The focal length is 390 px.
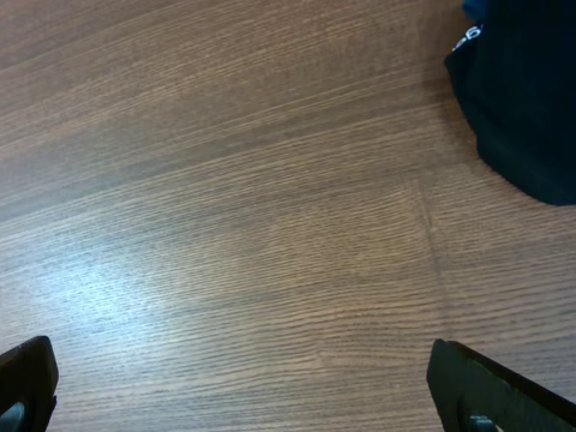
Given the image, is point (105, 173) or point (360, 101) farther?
point (105, 173)

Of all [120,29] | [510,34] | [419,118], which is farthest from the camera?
[120,29]

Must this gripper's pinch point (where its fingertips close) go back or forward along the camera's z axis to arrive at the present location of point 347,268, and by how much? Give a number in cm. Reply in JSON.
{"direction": "forward", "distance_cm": 14.5}

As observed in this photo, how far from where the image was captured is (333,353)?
0.766 ft

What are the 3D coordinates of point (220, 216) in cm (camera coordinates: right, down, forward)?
(-4.6, 0.0, 25.8)

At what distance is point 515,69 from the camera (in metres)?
0.214

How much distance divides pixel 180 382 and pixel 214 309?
0.170ft

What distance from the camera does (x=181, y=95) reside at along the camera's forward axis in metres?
0.276

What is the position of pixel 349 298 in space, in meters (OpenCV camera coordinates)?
(0.036, 0.049, 0.237)

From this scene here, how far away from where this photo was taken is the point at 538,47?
0.697ft

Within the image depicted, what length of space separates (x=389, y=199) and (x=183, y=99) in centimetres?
16.0

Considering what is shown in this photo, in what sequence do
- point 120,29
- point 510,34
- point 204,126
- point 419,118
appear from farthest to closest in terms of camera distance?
point 120,29
point 204,126
point 419,118
point 510,34

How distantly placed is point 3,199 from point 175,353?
191mm

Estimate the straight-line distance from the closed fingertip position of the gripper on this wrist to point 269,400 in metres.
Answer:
0.160

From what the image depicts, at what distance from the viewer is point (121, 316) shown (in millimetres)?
259

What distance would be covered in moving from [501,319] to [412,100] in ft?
0.448

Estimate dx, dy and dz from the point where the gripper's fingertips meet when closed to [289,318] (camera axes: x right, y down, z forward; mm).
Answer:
(10, 28, 146)

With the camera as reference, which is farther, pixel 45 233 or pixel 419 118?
pixel 45 233

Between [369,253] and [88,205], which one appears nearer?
[369,253]

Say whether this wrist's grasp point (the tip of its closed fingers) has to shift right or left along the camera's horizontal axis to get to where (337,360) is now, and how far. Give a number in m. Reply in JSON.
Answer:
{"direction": "right", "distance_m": 0.038}

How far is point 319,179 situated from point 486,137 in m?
0.094

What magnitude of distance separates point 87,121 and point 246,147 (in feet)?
0.434

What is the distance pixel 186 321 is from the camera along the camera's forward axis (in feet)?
0.823

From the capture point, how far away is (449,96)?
245 mm

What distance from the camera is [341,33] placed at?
0.263m

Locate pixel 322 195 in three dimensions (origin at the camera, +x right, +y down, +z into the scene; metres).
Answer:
(0.021, -0.013, 0.249)

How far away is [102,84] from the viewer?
0.949 feet
